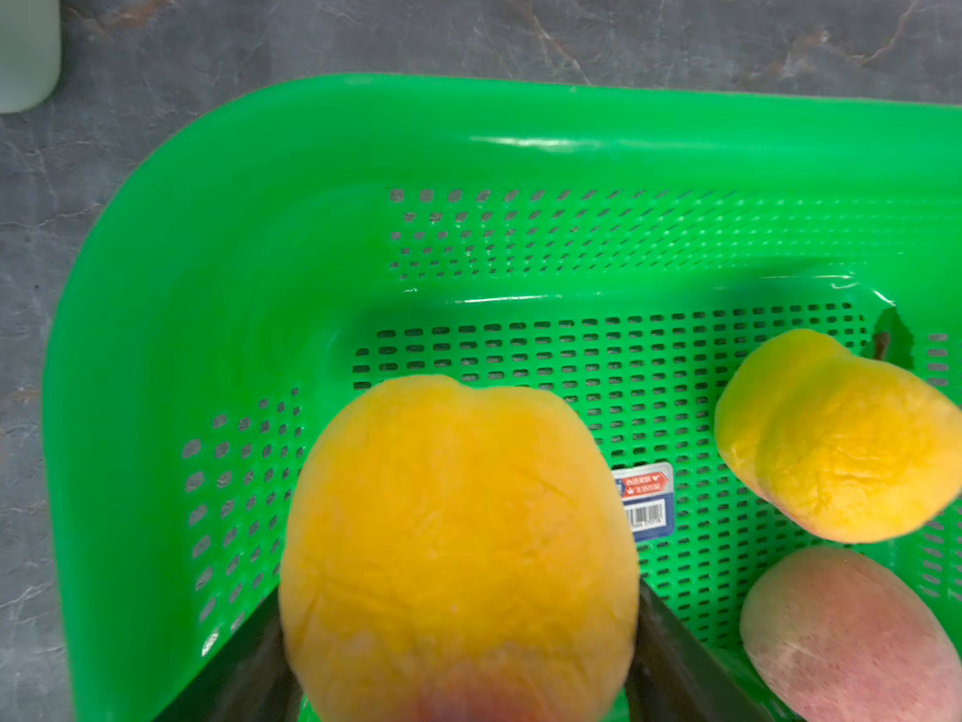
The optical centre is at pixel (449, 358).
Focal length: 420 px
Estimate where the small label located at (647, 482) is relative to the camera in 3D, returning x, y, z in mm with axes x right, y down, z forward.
92, 56, 206
